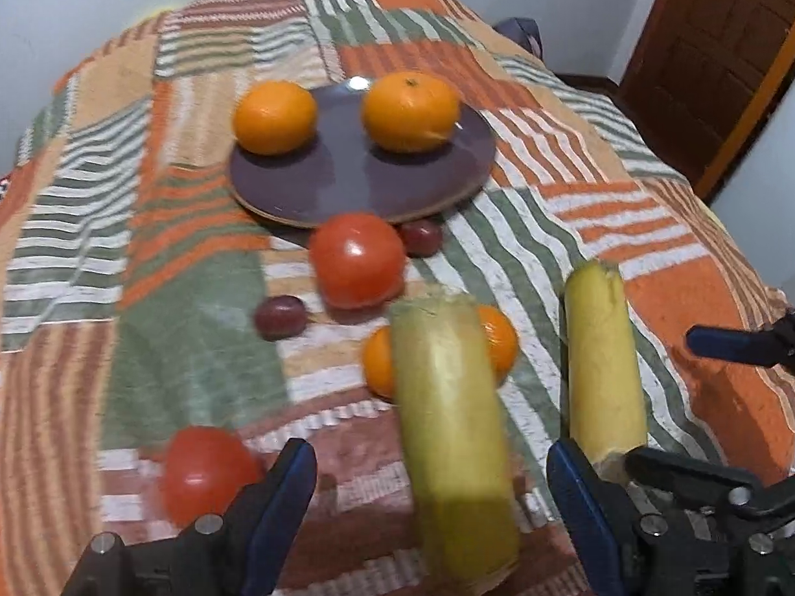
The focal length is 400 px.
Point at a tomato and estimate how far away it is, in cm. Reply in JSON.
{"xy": [358, 261], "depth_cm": 17.4}
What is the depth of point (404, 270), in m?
0.192
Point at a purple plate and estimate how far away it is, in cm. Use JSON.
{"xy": [355, 183], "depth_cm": 24.7}
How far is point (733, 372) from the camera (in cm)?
20.6
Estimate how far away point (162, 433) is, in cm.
15.5
